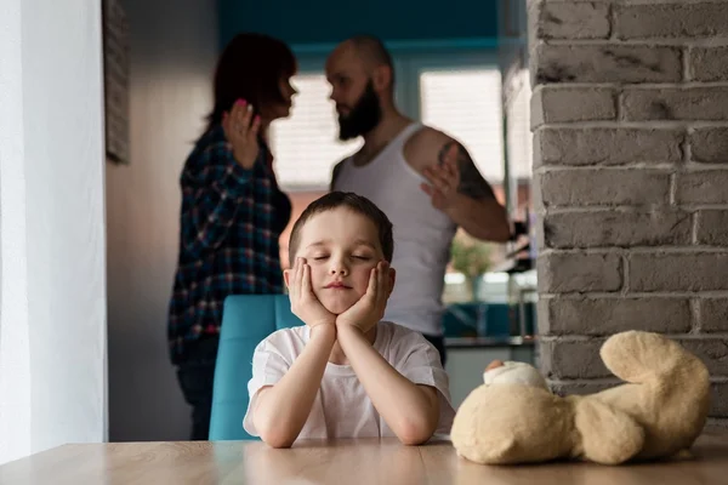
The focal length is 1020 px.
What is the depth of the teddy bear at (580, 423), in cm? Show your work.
Edge pixels: (459, 406), (709, 406)
True span ≈ 24.6 cm
Span in pixels = 709 − 459 = 250 px
Depth = focal length × true span ÷ span in pixels = 1020 × 24.6 ÷ 250 = 100.4 cm
